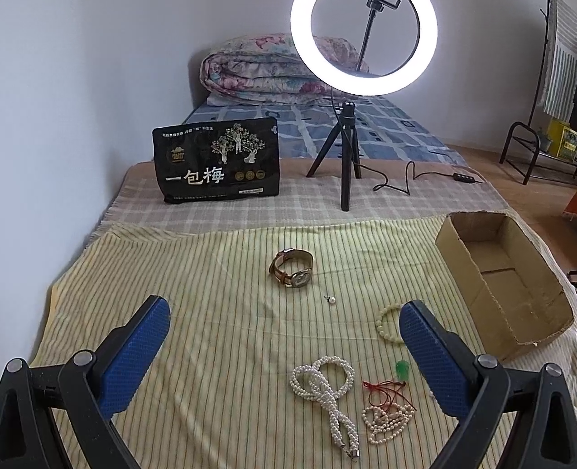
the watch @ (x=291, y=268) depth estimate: 40 centimeters.
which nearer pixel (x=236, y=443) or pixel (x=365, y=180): Pixel (x=236, y=443).
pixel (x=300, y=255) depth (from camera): 41 centimeters.
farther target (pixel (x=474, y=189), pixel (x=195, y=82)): Pixel (x=195, y=82).
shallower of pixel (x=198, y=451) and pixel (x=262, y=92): Pixel (x=198, y=451).
